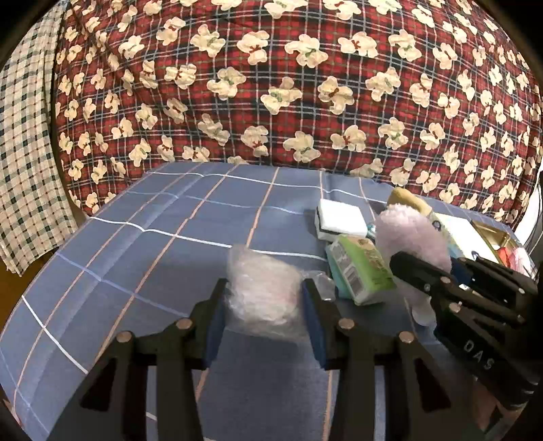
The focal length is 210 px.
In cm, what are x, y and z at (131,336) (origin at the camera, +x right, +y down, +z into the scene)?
(-5.4, 4.2, 6.3)

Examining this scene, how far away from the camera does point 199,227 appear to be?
9.89 inches

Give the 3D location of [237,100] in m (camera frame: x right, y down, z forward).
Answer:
(-0.055, -0.256, 0.343)

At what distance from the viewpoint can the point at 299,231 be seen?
25.6cm

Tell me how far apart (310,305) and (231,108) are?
393 mm

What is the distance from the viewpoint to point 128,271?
7.25 inches

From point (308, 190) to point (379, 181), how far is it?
211 mm

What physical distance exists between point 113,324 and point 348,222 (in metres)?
0.266

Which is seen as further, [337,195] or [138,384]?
[337,195]

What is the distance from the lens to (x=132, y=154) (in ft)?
1.536

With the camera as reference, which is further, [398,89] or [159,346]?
[398,89]

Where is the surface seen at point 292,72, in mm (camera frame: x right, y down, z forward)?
(49, -291, 293)

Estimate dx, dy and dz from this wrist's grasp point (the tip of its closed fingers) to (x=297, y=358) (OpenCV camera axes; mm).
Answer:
(24, 59, 2)

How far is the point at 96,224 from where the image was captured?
0.243m

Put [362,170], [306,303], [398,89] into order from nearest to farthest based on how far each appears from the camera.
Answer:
[306,303], [398,89], [362,170]

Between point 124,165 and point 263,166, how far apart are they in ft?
1.360

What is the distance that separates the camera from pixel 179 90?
333mm

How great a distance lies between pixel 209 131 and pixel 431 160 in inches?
20.52

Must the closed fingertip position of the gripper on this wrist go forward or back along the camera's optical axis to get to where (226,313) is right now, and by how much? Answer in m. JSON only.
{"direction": "back", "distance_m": 0.035}

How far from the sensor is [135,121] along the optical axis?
16.25 inches

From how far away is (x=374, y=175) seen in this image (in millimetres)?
414

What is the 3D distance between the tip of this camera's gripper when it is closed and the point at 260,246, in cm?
10.4

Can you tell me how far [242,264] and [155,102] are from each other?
0.477 meters

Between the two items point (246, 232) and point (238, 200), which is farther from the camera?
point (238, 200)

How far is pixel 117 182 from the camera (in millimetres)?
514

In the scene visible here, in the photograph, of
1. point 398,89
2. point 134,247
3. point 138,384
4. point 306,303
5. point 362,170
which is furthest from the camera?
point 362,170

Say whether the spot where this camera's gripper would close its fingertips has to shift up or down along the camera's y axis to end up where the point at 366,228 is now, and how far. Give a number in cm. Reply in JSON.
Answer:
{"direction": "up", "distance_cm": 3.9}
